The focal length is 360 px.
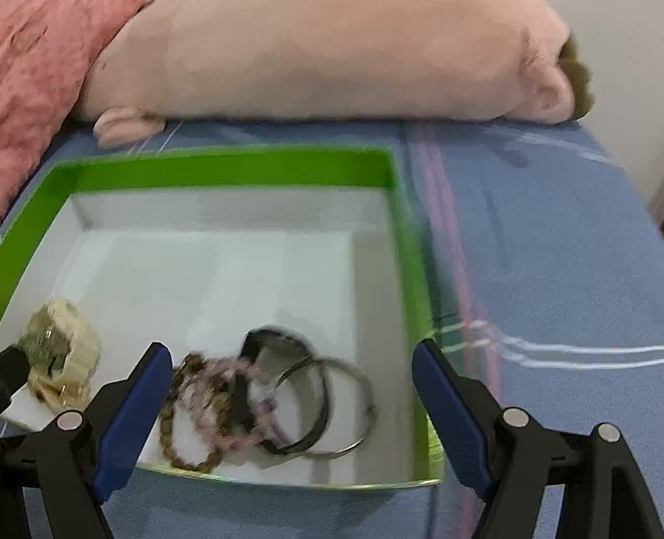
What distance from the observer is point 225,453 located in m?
0.179

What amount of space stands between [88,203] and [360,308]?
0.809ft

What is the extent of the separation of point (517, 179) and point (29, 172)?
1.880 ft

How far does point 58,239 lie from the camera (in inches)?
9.57

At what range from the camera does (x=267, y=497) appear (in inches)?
6.57

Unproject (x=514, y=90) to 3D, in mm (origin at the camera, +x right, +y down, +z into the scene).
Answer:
(214, -198, 338)

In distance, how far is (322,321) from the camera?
23.7 centimetres

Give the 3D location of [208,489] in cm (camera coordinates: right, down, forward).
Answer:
(-6.5, 12.4, 16.6)

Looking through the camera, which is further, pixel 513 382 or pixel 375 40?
pixel 375 40

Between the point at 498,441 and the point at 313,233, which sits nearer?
the point at 498,441

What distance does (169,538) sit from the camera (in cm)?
14.4

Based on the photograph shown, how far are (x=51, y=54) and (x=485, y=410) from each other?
53.4 cm

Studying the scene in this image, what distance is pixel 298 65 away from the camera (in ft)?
1.050

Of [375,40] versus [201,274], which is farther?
[375,40]

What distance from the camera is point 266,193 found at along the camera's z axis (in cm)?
25.9

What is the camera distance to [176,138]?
1.237ft

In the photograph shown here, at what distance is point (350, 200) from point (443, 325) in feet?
0.365

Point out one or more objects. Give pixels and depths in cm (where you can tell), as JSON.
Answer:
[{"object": "thin silver metal bangle", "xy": [354, 408]}, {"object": "pale pink bead bracelet", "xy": [231, 408]}, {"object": "blue striped bedsheet", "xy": [565, 279], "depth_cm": 26.6}, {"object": "black band", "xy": [295, 396]}, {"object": "brown wooden-bead bracelet", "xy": [184, 420]}]
